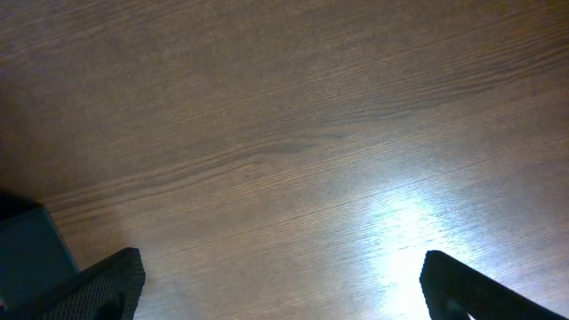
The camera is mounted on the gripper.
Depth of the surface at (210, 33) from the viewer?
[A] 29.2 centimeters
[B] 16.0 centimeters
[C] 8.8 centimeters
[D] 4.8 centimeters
A
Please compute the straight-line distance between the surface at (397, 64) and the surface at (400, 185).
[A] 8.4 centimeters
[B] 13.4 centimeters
B
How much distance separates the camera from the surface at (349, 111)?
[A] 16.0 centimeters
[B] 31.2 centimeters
B
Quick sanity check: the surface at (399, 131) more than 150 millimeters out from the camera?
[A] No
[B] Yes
B
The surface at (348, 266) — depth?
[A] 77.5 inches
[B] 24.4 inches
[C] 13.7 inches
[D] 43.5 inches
C
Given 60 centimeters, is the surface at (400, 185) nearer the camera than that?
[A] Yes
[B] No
A
